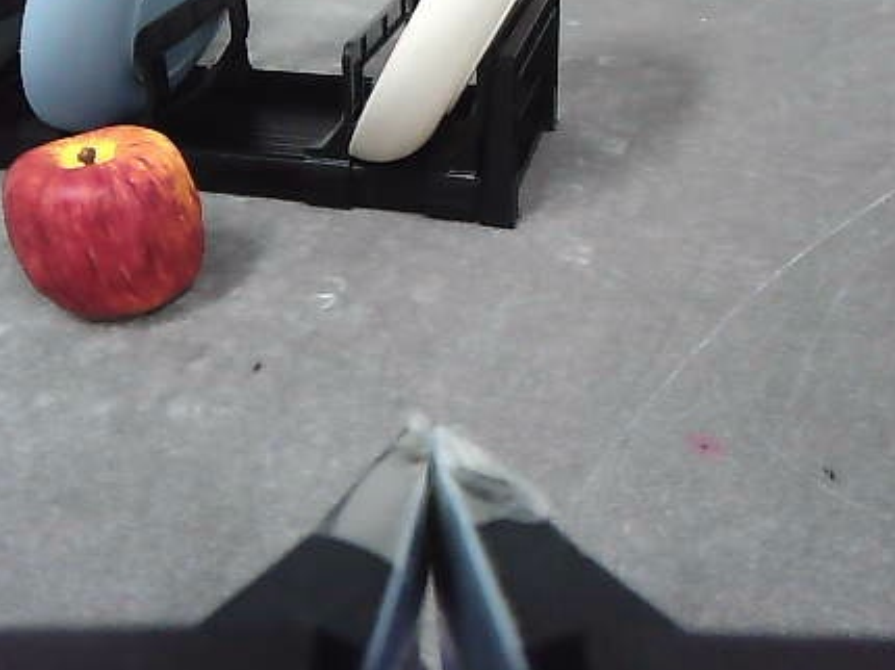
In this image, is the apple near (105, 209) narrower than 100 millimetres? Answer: yes
